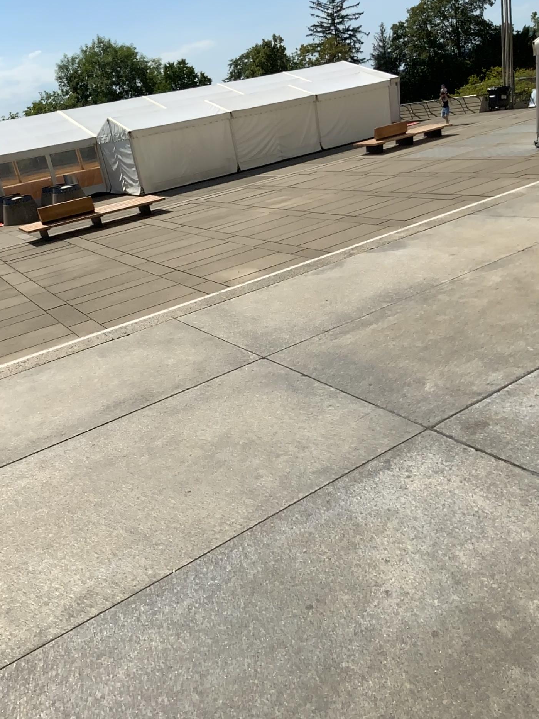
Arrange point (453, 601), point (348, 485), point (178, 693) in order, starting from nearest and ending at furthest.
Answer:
point (178, 693)
point (453, 601)
point (348, 485)

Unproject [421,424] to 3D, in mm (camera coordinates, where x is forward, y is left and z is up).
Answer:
(2730, -679, -291)

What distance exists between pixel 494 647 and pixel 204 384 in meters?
2.30

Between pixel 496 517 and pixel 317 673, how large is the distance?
0.84 metres

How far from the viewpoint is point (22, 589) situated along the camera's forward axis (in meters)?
2.21

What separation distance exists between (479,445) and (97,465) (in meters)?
1.75

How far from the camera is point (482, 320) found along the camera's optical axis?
3618 mm

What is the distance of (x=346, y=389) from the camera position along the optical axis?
315 centimetres

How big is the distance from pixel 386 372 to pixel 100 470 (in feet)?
5.00

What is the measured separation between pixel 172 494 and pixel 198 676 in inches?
38.1

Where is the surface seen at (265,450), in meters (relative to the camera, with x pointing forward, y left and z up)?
(2.79, 0.02, -0.42)

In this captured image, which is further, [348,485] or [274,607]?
[348,485]

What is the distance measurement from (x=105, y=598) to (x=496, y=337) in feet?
7.94

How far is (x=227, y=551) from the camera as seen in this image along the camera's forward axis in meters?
2.19

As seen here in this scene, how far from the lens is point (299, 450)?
108 inches

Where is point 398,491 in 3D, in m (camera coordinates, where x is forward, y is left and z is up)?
(2.34, -0.49, -0.50)

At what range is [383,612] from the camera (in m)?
1.81

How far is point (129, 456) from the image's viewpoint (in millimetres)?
2970

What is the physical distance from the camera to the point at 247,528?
2296mm

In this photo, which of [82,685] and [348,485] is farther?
[348,485]

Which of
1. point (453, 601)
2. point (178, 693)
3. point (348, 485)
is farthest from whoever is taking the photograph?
point (348, 485)

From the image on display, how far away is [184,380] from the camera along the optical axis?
12.3 ft
